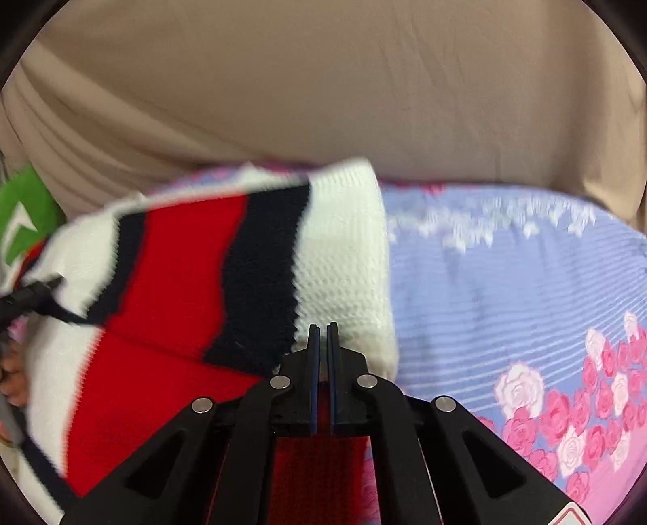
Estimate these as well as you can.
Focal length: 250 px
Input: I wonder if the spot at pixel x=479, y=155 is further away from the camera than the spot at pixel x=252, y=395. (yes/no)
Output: yes
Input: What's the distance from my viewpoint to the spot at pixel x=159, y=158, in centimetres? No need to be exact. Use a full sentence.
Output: As far as I can tell, the spot at pixel x=159, y=158 is 36 centimeters from the camera.
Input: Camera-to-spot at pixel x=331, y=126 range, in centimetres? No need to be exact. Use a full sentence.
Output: Looking through the camera, the spot at pixel x=331, y=126 is about 27 centimeters away.
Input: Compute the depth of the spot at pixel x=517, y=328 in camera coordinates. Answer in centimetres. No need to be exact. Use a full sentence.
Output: The z-distance from the camera to the spot at pixel x=517, y=328 is 15 centimeters.
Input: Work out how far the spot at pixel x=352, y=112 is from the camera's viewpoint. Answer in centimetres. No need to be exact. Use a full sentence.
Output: The estimated depth of the spot at pixel x=352, y=112 from the camera is 25 centimeters.
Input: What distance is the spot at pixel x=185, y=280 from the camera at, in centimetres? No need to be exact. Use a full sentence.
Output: The spot at pixel x=185, y=280 appears at a camera distance of 18 centimeters.
